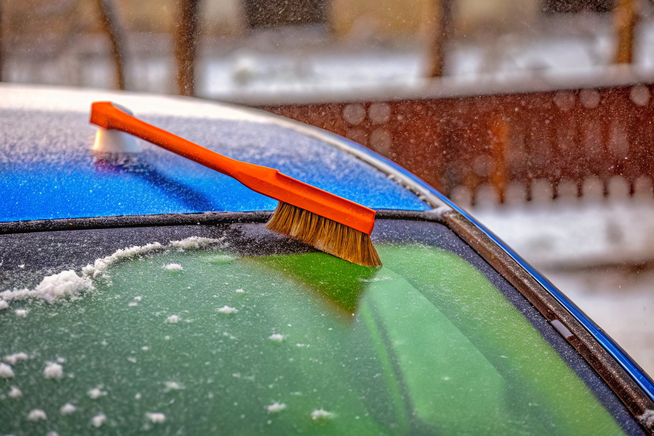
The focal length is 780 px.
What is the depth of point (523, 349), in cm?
93.5
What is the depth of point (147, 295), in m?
0.896
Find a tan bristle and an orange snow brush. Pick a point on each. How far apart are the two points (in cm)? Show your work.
Tan bristle: at (324, 234), depth: about 106.1 cm
Orange snow brush: at (291, 193), depth: about 109.2 cm
Offset across the image: about 7.3 cm
Depth offset = 109.2 - 106.1 = 3.1 cm
Straight-line distance = sqrt(offset across the image^2 + depth offset^2) = sqrt(7.3^2 + 3.1^2) = 7.9 cm
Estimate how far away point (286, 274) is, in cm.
97.3
